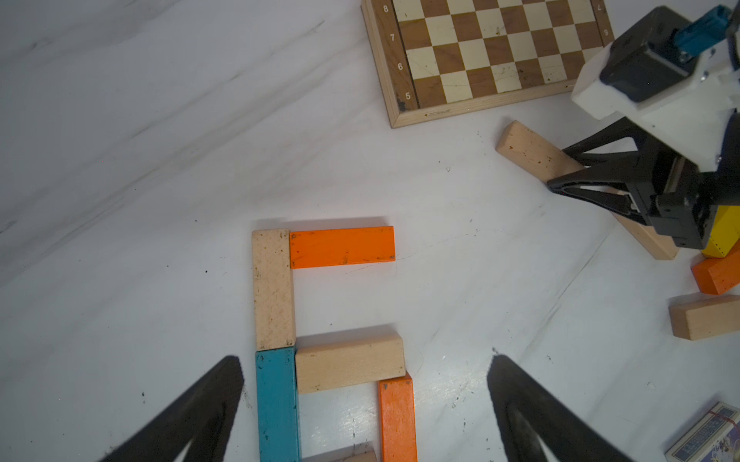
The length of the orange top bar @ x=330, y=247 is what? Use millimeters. 88mm
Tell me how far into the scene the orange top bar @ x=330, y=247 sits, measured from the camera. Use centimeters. 21.9cm
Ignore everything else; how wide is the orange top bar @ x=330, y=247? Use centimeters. 2.8cm
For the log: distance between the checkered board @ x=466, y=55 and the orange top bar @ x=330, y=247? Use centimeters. 20.3cm
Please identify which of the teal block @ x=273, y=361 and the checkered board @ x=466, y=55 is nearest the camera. the teal block
